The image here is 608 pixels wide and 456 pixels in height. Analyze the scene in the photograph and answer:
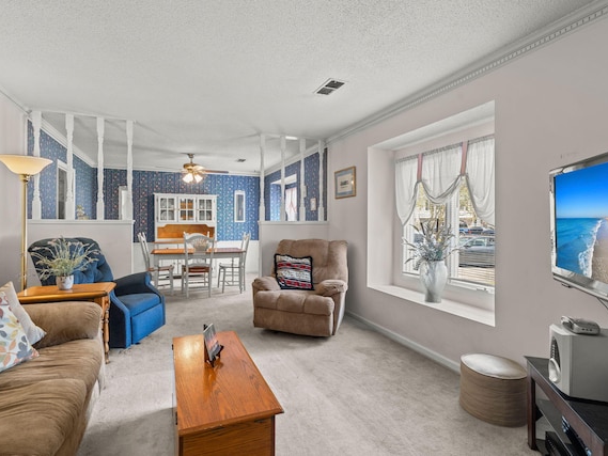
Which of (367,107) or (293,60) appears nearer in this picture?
(293,60)

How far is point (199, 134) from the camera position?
4865 millimetres

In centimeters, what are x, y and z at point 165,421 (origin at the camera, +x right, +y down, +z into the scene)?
(-86, 120, 202)

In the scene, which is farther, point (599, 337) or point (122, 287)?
point (122, 287)

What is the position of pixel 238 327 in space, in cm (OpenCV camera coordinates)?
(-77, 117, 387)

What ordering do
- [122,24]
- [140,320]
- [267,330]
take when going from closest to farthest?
[122,24] < [140,320] < [267,330]

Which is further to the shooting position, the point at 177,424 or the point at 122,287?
the point at 122,287

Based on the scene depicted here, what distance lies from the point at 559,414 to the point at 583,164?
4.20ft

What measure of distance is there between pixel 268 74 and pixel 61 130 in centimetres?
361

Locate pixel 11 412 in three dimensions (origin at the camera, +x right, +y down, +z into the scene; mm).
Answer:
(-1168, 737, 1287)

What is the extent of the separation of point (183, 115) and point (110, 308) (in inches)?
92.9

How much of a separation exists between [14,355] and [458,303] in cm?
342

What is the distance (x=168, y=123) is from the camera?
170 inches

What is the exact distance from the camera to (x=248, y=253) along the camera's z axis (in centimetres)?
824

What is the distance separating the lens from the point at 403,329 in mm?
3426

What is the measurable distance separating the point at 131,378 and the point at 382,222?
311 cm

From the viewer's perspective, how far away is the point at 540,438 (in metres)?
1.91

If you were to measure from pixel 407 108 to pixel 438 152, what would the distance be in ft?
1.84

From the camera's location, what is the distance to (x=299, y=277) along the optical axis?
4082mm

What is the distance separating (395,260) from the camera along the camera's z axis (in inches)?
165

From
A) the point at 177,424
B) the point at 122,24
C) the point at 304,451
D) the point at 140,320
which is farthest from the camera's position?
the point at 140,320

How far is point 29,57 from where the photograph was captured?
2559mm

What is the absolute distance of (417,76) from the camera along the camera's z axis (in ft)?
9.48
